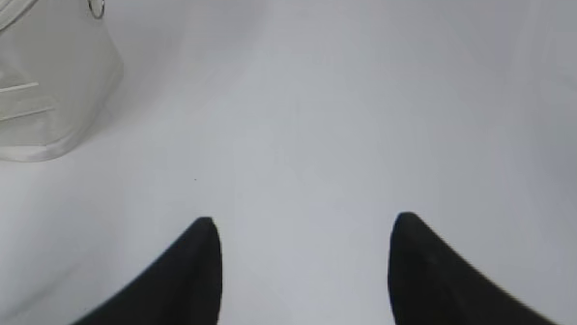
Q: How far do the arm's fingertips sit from the bag at [47, 65]?
A: 32.1 centimetres
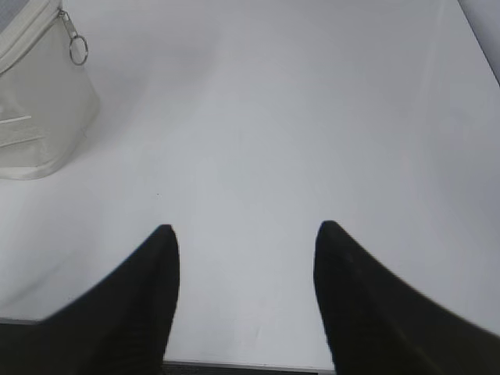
Q: How far do the arm's fingertips sit from the bag at [39, 109]?
A: 32.2 centimetres
